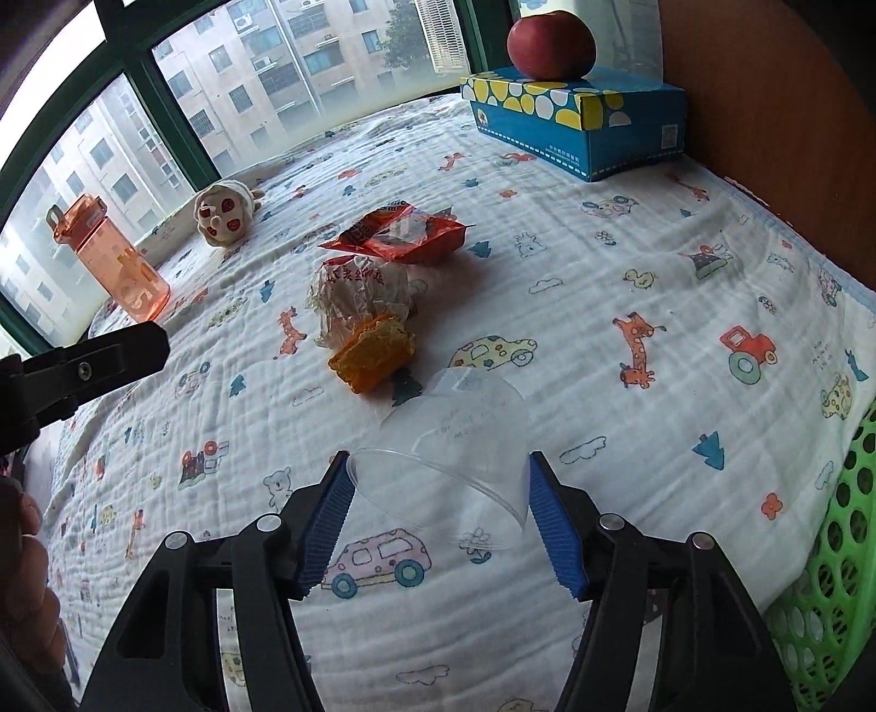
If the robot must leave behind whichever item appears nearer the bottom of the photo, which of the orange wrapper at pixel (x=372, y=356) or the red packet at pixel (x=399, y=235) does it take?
The red packet
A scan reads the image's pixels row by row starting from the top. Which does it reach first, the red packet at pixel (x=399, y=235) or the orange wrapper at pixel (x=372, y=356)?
The red packet
